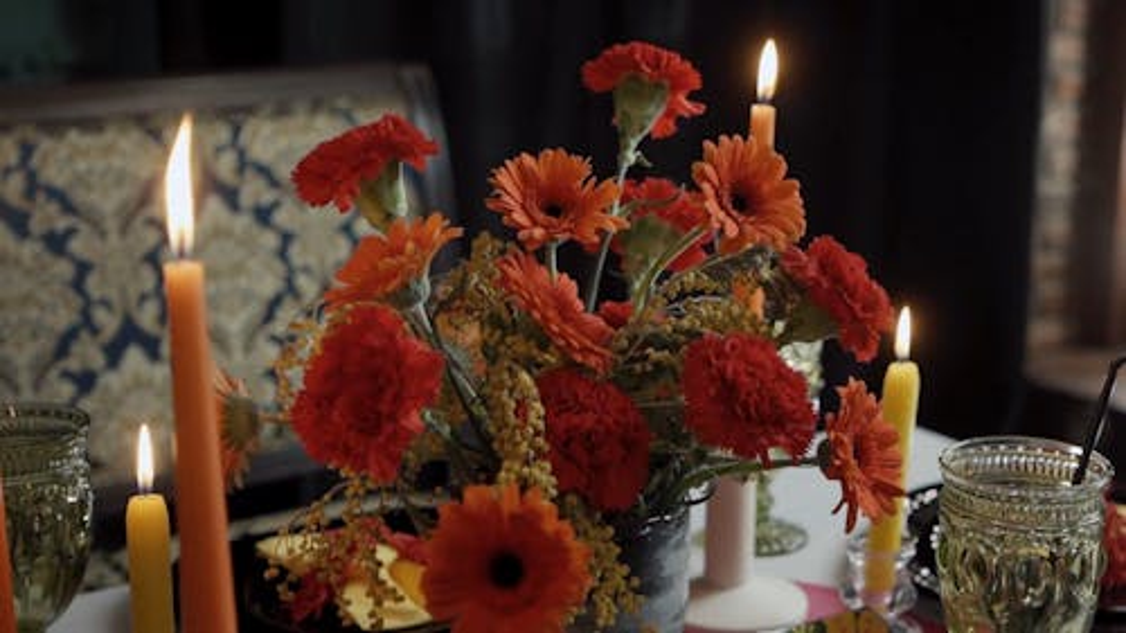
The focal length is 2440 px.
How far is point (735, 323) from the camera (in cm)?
123.2
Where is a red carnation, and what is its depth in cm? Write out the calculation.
Pixel: (365, 393)
Opposite edges: (341, 467), (395, 314)
Size in pixels = sqrt((395 - 341)^2 + (467 - 314)^2) = 162 px
Actual size ≈ 7.5 cm
Distance from the camera = focal length * actual size / size in pixels = 2440 * 7.5 / 162 = 113.0 cm
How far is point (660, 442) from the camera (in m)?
1.24
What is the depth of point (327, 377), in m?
1.14
